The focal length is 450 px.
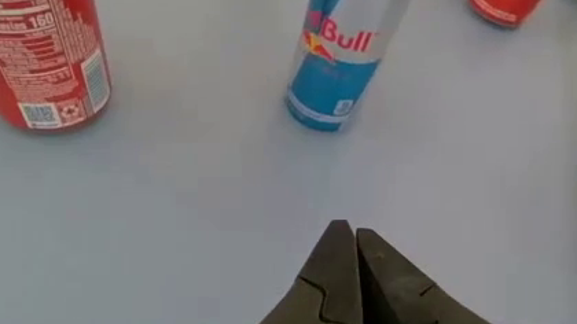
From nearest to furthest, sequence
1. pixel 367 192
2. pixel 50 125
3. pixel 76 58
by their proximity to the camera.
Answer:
pixel 76 58 → pixel 50 125 → pixel 367 192

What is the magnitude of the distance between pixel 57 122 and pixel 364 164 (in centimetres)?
18.6

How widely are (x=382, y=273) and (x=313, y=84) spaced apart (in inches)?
8.10

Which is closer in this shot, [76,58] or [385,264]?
[385,264]

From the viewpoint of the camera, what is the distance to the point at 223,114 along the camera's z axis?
11.68 inches

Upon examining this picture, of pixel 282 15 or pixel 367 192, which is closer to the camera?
pixel 367 192

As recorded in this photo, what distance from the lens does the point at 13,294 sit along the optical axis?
0.665 ft

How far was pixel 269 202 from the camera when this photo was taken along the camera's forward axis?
0.264 m

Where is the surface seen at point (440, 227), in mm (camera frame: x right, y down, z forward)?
(98, 42, 279)

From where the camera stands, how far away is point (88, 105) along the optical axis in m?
0.256

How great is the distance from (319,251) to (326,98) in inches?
7.79

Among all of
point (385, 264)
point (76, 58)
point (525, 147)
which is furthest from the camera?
point (525, 147)

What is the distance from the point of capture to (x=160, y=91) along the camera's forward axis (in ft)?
0.977

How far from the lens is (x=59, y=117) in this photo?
0.250m

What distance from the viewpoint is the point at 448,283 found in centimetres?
25.6

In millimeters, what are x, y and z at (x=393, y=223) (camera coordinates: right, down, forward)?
(66, 38, 274)

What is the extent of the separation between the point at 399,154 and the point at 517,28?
9.41 inches

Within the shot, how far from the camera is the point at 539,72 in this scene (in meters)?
0.402

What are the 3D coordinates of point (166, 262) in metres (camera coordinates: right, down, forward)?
(-0.062, 0.052, 0.229)

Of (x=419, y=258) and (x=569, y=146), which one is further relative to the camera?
(x=569, y=146)

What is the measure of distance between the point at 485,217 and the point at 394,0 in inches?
6.20

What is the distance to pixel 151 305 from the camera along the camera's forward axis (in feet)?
0.702

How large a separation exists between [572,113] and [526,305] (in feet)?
0.673
